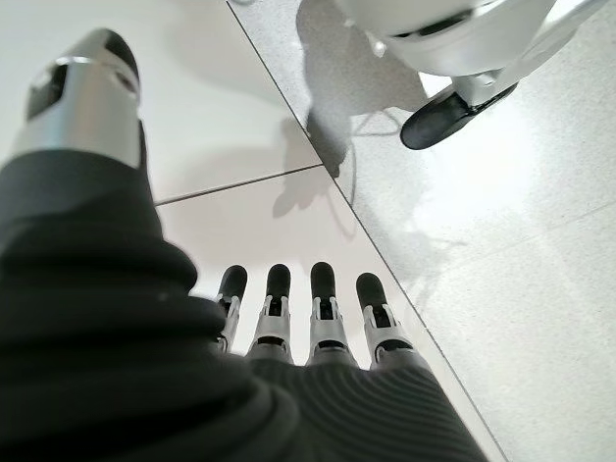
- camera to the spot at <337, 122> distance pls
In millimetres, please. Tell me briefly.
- The distance from the camera to the spot at <337, 122> is 603 millimetres.
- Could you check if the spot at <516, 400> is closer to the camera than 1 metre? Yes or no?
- yes
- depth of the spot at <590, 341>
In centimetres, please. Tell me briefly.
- The range from the camera to the spot at <590, 341> is 60.8 centimetres.
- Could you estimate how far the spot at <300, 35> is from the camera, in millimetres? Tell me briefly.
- The range from the camera to the spot at <300, 35> is 581 millimetres.
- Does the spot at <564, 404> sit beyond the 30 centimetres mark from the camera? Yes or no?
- yes
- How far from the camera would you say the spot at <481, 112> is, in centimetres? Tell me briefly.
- Looking through the camera, the spot at <481, 112> is about 51.7 centimetres away.
